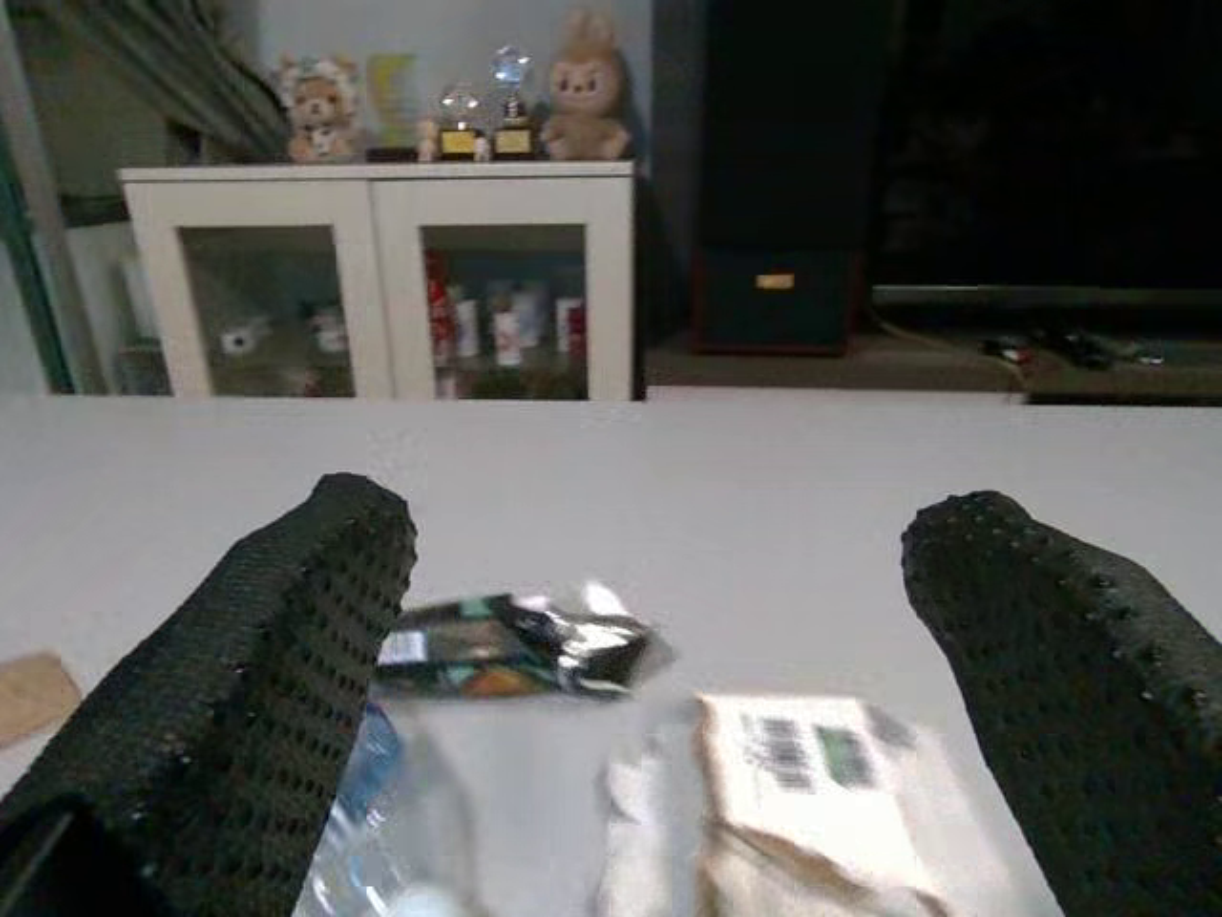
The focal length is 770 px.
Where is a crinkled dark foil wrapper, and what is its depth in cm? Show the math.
Pixel: (506, 648)
Endpoints: (518, 597), (518, 696)
Size in the image = 696 - 597 = 99 px
Physical size ≈ 3.8 cm
Distance = focal length · physical size / size in the image = 770 · 3.8 / 99 = 29.6 cm
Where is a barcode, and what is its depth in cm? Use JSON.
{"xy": [781, 753], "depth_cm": 23.3}
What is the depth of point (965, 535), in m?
0.089
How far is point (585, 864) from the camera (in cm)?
22.6
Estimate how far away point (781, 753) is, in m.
0.233
